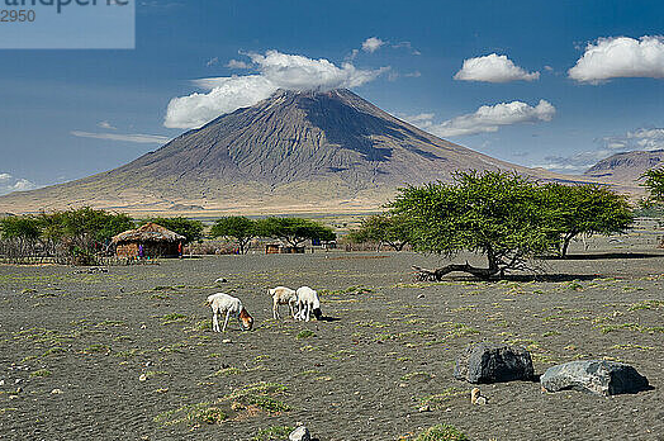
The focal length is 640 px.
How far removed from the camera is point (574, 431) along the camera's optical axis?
791 centimetres

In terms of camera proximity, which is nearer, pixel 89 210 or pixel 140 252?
pixel 140 252

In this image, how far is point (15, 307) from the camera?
74.4 feet

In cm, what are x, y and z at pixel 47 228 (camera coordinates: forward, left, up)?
(7482, 3349, -97)

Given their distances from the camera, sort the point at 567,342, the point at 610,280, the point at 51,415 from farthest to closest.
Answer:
the point at 610,280, the point at 567,342, the point at 51,415

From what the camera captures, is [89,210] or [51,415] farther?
[89,210]

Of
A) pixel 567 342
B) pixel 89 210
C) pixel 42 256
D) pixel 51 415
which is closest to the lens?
pixel 51 415

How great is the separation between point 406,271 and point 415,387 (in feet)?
98.1

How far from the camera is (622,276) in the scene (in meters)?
32.0

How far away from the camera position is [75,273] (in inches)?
1631

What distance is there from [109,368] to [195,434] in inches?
187

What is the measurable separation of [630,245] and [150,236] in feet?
172

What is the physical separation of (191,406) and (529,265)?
3345 centimetres

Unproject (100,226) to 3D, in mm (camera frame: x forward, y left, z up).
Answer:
(76387, 27773, -688)

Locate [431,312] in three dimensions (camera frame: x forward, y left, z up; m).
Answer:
(19.83, -3.07, -2.84)

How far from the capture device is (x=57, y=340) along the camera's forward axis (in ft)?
49.7

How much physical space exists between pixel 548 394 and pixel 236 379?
5.26 meters

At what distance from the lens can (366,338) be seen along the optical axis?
49.6 ft

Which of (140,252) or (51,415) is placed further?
(140,252)

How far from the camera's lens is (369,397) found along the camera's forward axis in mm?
10125

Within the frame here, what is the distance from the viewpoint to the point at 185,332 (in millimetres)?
16420

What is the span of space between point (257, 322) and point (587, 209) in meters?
38.6

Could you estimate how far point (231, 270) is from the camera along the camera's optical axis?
44649 millimetres
